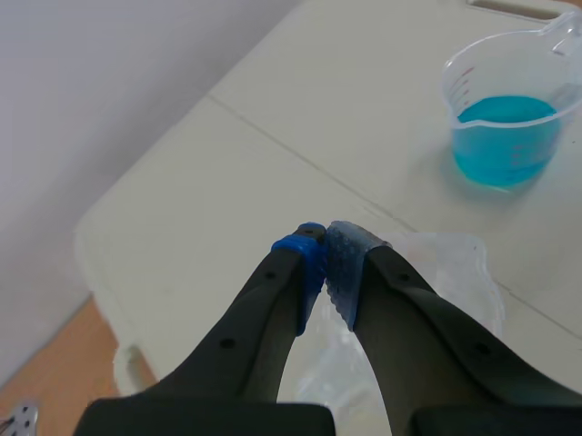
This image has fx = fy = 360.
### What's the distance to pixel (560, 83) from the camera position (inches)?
10.4 in

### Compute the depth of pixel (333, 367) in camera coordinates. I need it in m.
0.282 m

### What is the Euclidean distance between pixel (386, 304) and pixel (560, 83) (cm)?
27.8 cm

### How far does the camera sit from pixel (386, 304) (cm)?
9.0 cm

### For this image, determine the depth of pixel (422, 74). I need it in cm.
38.3 cm

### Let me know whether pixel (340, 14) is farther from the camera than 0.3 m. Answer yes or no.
yes

